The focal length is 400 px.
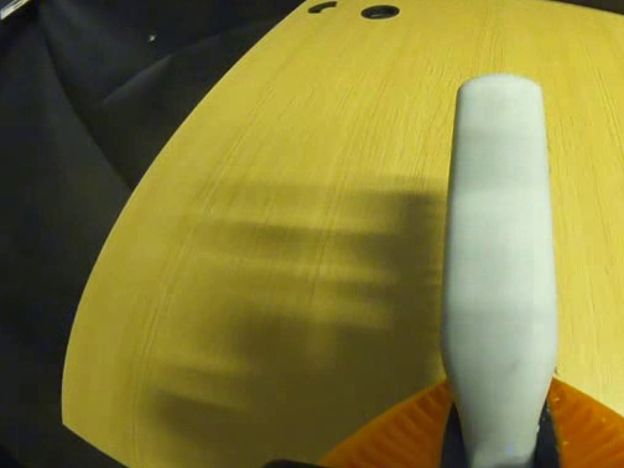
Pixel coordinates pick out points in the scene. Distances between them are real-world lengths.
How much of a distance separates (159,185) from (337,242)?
0.623 feet

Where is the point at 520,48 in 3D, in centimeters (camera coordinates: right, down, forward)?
(22.6, -25.2, 37.1)

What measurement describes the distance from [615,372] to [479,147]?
17.8 cm

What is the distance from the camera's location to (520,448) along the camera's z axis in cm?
9.1

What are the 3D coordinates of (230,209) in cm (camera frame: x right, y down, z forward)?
(-6.5, -2.0, 31.0)

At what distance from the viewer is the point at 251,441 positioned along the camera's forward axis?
0.21 m

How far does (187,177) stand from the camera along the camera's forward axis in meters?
0.35

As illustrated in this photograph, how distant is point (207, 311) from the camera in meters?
0.27

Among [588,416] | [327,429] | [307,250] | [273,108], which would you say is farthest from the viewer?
[273,108]

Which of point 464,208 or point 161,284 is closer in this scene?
point 464,208

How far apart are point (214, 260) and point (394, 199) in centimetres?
14.1

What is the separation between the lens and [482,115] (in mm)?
132

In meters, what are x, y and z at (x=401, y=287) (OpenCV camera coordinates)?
(0.054, 0.038, 0.239)

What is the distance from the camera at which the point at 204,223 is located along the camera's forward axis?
1.014 feet

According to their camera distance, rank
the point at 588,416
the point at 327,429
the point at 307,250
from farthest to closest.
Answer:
1. the point at 307,250
2. the point at 327,429
3. the point at 588,416

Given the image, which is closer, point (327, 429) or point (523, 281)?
point (523, 281)

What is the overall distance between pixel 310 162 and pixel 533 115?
0.21m

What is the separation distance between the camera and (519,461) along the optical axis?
3.51 inches

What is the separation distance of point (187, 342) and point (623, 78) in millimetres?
516

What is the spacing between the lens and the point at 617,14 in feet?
1.30

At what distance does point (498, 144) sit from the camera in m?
0.12

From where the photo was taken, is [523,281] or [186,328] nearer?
[523,281]

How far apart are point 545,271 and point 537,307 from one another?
1.4 centimetres
